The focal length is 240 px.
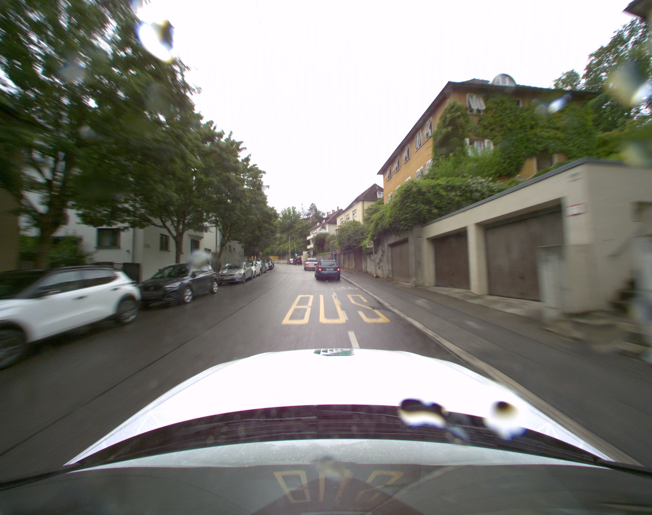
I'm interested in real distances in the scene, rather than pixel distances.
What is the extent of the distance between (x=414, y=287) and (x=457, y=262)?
7.82ft

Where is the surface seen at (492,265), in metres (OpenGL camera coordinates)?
(5.09, -0.29, -7.65)

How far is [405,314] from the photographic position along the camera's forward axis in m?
6.46

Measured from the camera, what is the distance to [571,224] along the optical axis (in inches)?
199

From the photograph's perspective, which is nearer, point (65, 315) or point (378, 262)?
point (65, 315)

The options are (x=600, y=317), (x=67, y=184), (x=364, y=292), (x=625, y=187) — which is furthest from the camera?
(x=364, y=292)

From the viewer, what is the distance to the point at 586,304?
4.65 m

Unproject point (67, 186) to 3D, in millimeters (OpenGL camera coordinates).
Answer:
(-7841, 2057, -7273)

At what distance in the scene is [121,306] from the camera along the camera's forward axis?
6201 millimetres

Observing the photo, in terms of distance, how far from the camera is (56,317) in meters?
4.67

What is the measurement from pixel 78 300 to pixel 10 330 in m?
1.18

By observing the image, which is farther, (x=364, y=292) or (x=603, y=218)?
(x=364, y=292)

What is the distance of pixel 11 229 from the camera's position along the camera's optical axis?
30.3ft

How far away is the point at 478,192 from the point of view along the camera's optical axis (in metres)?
11.3

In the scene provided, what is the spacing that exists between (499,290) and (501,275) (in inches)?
18.1

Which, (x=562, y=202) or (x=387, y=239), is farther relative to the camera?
(x=387, y=239)

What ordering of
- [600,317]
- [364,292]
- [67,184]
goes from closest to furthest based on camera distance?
[600,317] < [67,184] < [364,292]

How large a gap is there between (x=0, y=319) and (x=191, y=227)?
12.5 metres

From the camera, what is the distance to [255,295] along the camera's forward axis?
10118 mm

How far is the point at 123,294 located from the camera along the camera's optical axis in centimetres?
620

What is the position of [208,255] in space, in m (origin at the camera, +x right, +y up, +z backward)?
(-13.68, 0.06, -27.25)

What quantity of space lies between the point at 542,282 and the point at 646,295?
1513 mm

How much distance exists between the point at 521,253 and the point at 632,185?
234 centimetres
